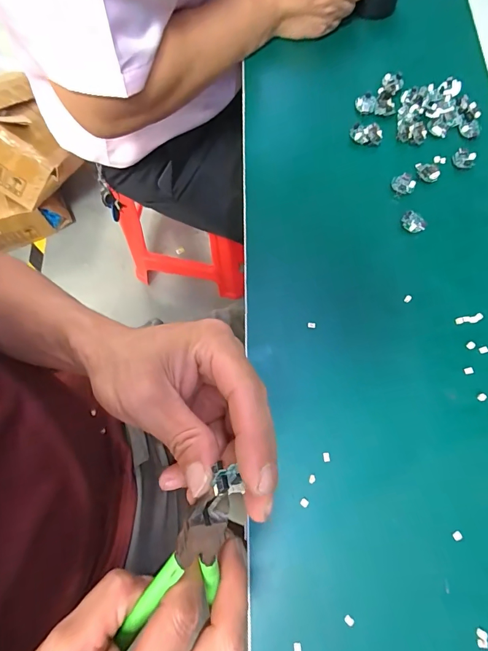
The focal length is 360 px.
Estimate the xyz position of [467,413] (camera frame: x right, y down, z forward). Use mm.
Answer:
(201, 79, 326)

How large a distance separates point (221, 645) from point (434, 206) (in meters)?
0.411

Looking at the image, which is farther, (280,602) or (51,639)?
(280,602)

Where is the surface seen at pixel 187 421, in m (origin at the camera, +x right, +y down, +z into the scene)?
(-0.030, 0.051, 0.195)

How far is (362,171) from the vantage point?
407 mm

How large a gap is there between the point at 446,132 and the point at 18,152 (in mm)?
943

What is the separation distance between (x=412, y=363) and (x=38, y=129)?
1029 millimetres

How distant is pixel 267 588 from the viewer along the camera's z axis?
28.9 centimetres

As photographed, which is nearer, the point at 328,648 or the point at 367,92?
the point at 328,648

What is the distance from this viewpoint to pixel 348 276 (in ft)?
1.240

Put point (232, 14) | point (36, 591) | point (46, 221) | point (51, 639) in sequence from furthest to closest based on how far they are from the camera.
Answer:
point (46, 221), point (232, 14), point (36, 591), point (51, 639)

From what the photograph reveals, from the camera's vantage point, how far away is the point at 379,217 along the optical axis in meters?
0.389

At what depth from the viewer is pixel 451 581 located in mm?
287

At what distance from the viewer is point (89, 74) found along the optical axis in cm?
33.7

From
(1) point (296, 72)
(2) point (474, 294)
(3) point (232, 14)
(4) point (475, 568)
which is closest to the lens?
(4) point (475, 568)

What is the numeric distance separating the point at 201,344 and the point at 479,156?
396 mm

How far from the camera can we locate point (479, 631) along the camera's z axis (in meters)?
0.275

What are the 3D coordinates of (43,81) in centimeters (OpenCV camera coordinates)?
(-25.6, -31.2, 47.0)

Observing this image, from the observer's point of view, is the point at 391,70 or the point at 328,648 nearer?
the point at 328,648

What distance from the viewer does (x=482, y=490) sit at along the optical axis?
1.005 ft

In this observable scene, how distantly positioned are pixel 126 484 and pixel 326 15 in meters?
0.585

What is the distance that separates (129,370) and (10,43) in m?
1.945

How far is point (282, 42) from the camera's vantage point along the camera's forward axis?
45.2 centimetres
